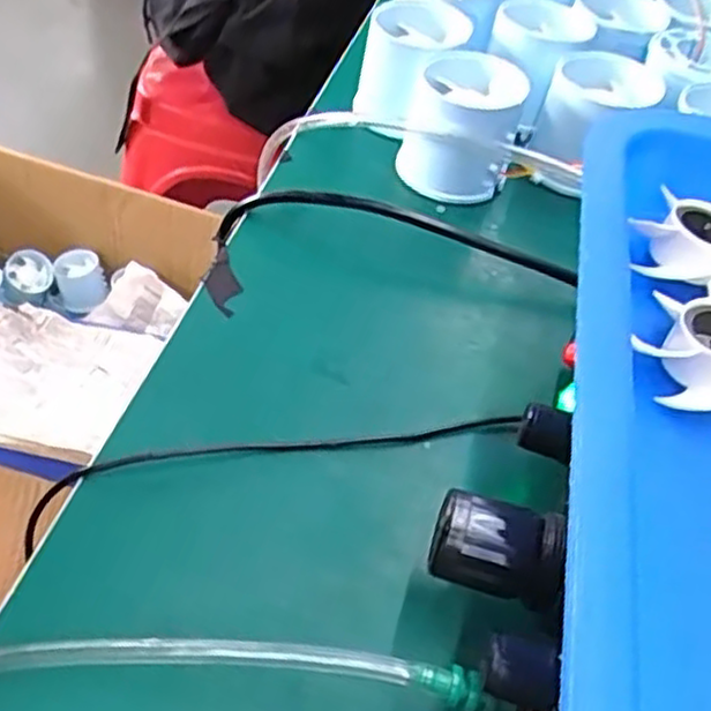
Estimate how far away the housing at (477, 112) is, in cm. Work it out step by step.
Edge pixels: (483, 53), (435, 201)
Real size ~ 7.5 cm
Apparent size = sqrt((483 - 435)**2 + (201 - 53)**2) = 156 px
Focal length ~ 820 px
Depth = focal length * real size / apparent size = 820 * 7.5 / 156 = 39.4 cm
